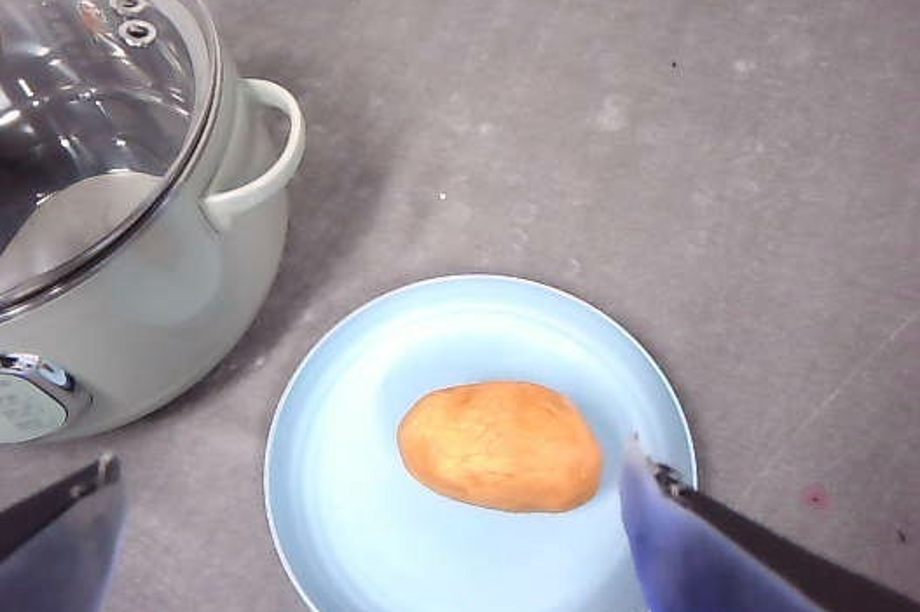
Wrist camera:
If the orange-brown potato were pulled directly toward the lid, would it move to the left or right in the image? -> Left.
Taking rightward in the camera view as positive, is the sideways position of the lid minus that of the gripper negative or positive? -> Negative.
